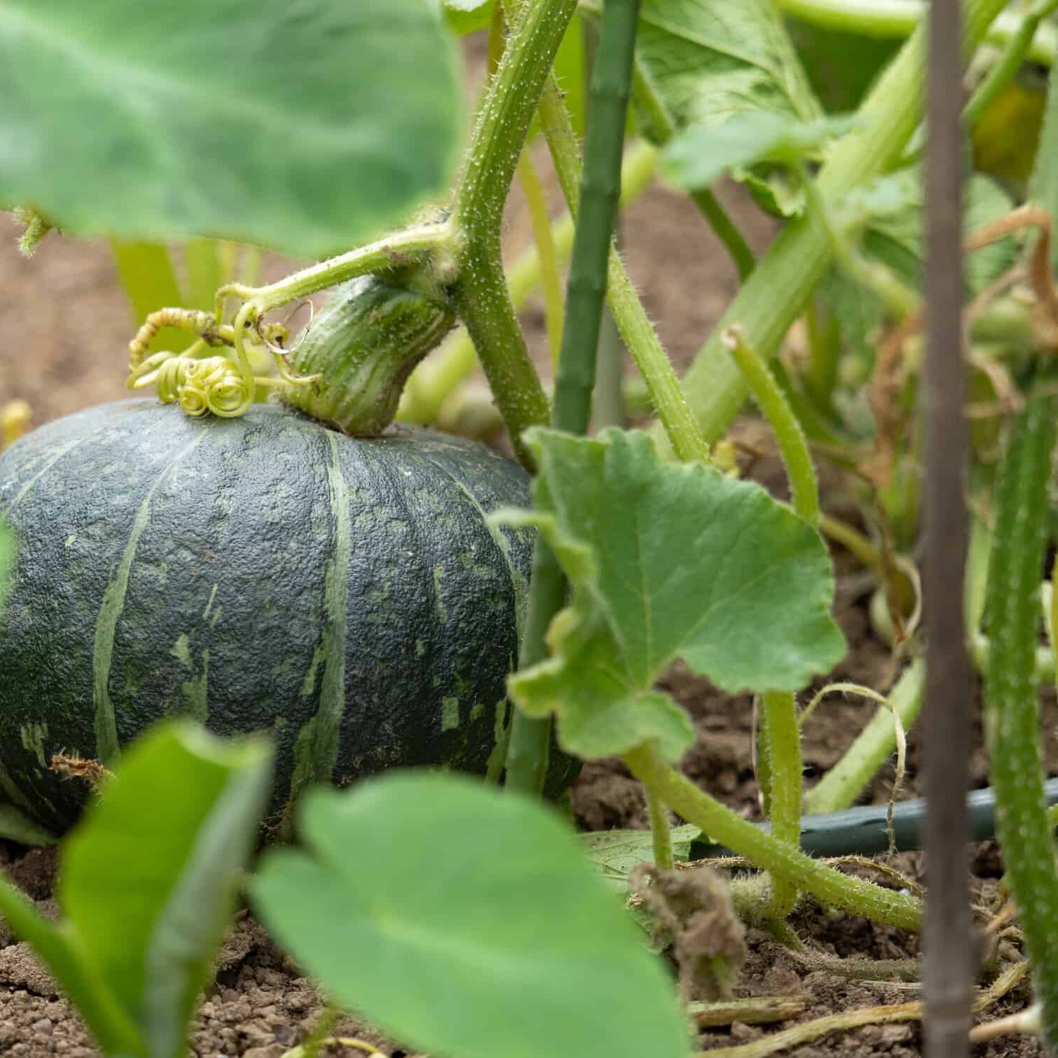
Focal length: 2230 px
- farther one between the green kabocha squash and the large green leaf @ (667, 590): the green kabocha squash
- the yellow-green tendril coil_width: 1.9 centimetres
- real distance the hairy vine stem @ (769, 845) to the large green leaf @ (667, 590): 7.8 centimetres
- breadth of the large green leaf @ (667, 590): 8.0 centimetres
